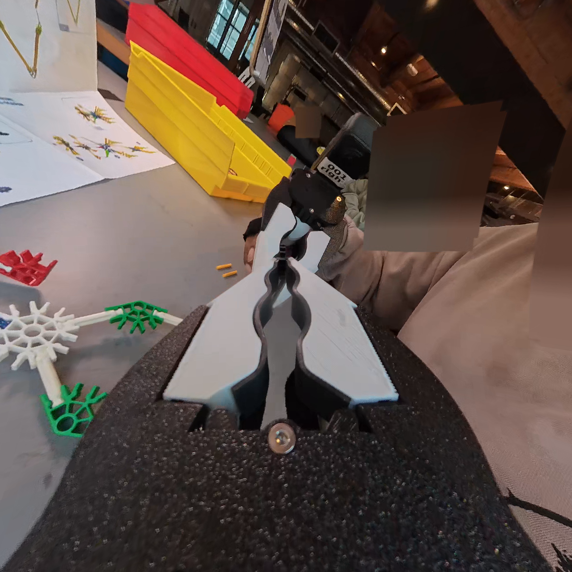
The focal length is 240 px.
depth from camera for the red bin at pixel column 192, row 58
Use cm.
~57.5 centimeters

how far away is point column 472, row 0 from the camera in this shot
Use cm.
~258.1 centimeters

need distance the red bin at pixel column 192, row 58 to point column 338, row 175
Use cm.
~60.3 centimeters

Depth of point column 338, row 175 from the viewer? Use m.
~0.255 meters

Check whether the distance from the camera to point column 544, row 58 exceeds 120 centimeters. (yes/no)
yes

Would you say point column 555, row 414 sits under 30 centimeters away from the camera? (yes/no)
yes

